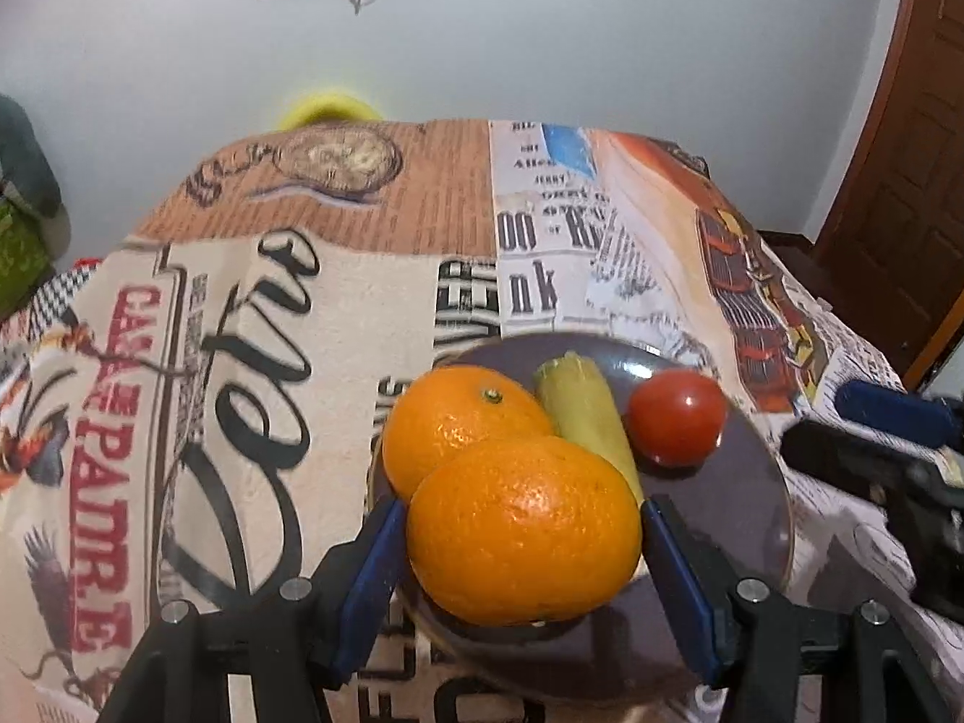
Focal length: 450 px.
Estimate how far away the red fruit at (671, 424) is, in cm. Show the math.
True size ≈ 4.6 cm
Opposite edges: (658, 464), (691, 370)
Size in pixels = √((691 - 658)² + (464 - 370)²) = 100 px
Depth = focal length · true size / size in pixels = 450 · 4.6 / 100 = 20.7 cm
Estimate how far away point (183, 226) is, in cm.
26.8
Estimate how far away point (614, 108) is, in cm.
115.9
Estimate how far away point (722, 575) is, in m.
0.079
